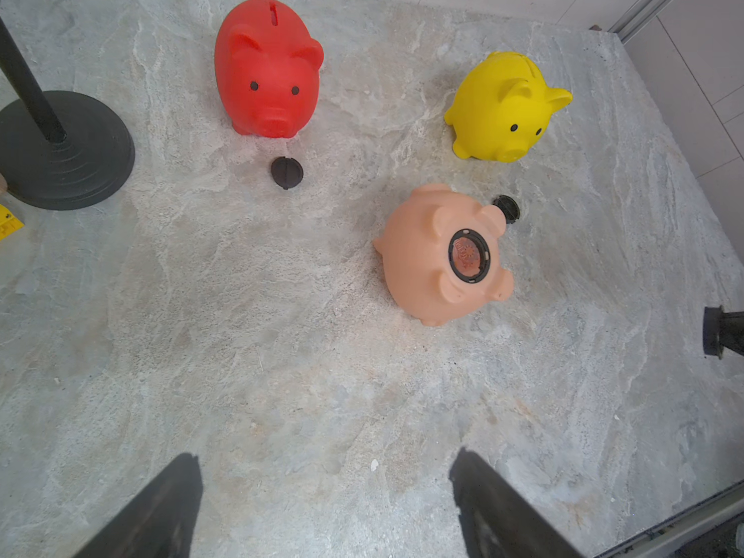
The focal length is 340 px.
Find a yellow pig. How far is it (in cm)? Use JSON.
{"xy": [502, 107], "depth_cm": 37.5}
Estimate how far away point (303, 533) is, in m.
0.265
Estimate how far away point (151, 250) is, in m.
0.302
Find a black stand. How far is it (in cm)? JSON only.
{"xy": [58, 145], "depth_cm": 29.1}
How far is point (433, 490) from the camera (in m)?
0.301
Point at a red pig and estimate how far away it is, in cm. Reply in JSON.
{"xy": [269, 57], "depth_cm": 29.4}
